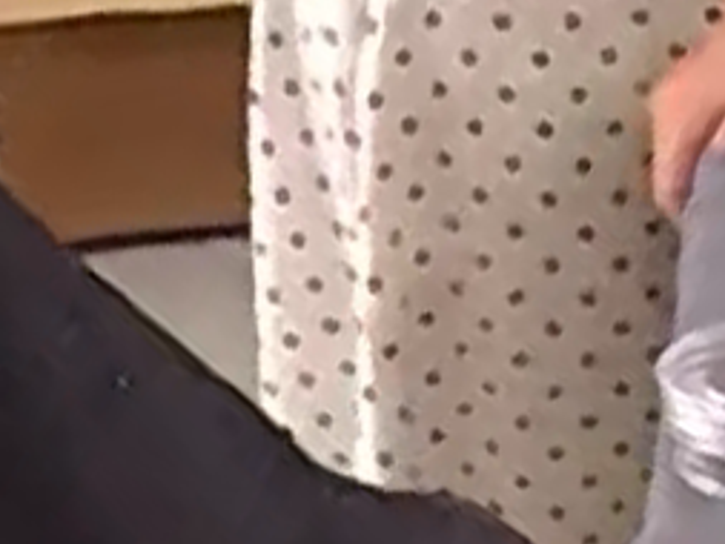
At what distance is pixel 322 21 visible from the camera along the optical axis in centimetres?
103.7

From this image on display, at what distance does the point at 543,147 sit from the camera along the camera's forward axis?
3.353 feet

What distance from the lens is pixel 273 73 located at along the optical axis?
42.64 inches

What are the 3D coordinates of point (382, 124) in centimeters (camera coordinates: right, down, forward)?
(1.0, -6.9, 103.0)

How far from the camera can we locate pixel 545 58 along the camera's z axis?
3.286 feet

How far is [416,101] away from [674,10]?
12.8 cm

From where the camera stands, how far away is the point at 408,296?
1076mm

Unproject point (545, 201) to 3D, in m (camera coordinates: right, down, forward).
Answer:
(0.087, -0.033, 1.034)

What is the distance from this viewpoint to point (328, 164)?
1.077 metres

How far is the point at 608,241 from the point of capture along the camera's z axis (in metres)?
1.046

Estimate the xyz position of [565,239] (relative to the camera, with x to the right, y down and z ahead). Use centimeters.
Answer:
(9.7, -1.6, 104.2)

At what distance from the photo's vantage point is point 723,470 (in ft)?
2.125

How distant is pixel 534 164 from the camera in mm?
1031

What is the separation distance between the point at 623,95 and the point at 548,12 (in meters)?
0.055

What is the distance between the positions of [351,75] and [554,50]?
0.317 ft
